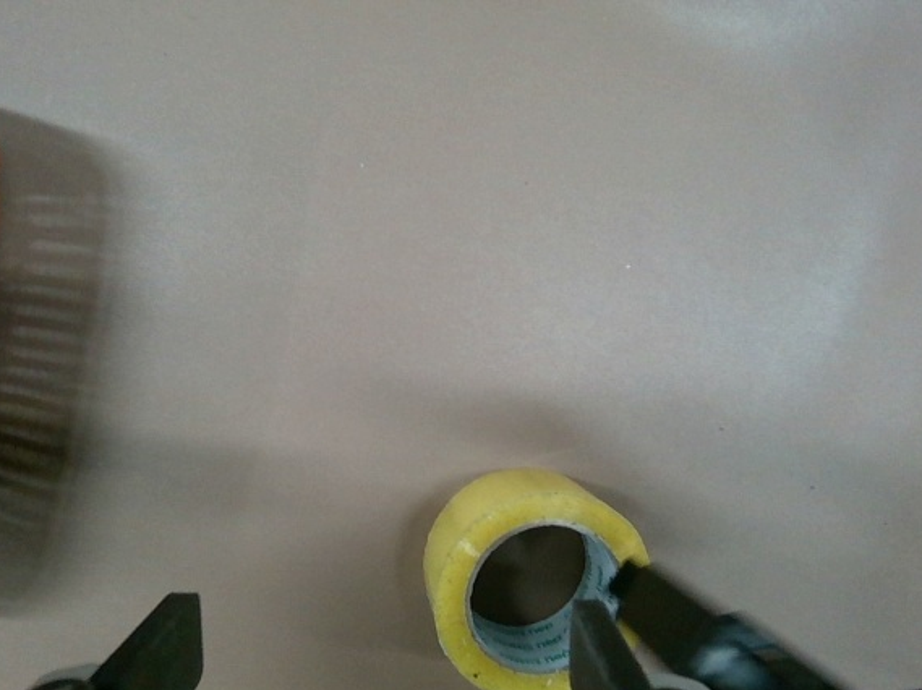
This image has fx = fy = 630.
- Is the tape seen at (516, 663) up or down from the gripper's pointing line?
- Down
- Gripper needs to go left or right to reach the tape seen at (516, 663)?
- Right
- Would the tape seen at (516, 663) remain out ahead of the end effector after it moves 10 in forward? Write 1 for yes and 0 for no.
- 0
